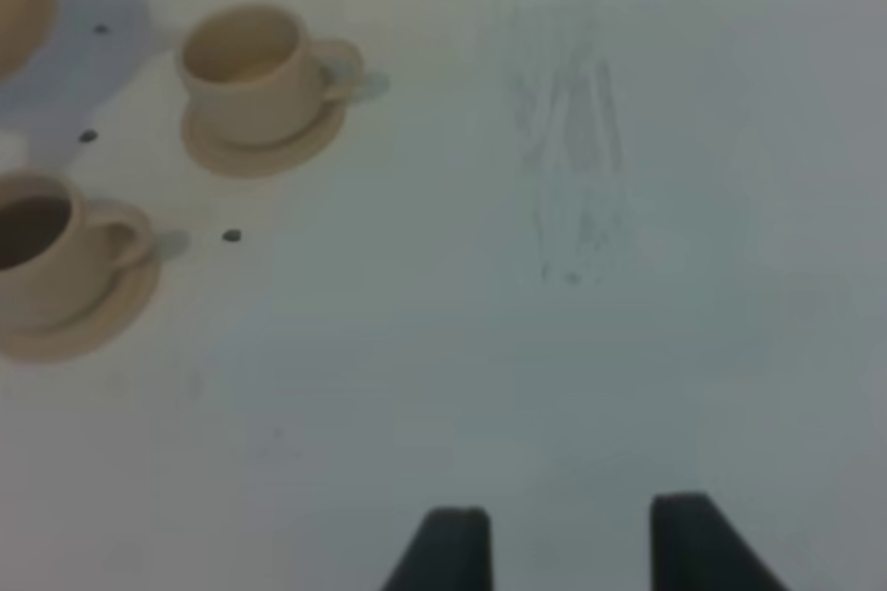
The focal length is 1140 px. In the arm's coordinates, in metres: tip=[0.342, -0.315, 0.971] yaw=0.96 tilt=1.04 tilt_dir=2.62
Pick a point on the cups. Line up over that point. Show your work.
Cups: pixel (251, 71)
Spot straight below the gripper: below the image
Offset right in the image ~ -0.138 m
Offset up in the image ~ 0.294 m
Image right, in the arm's axes = (cos(yaw), sin(yaw)) = (cos(0.96), sin(0.96)) = (0.574, 0.819)
Image up, in the arm's axes = (-sin(yaw), cos(yaw)) = (-0.819, 0.574)
Move = offset right * image right + offset up * image up = -0.138 * (0.574, 0.819) + 0.294 * (-0.819, 0.574) = (-0.320, 0.056) m
Goal = tip + move = (0.342, -0.315) + (-0.320, 0.056) = (0.022, -0.259) m
Distance to move = sqrt((-0.320)**2 + 0.056**2) = 0.325 m
Lined up before the move (within 0.02 m)? 0.325 >= 0.02, so no
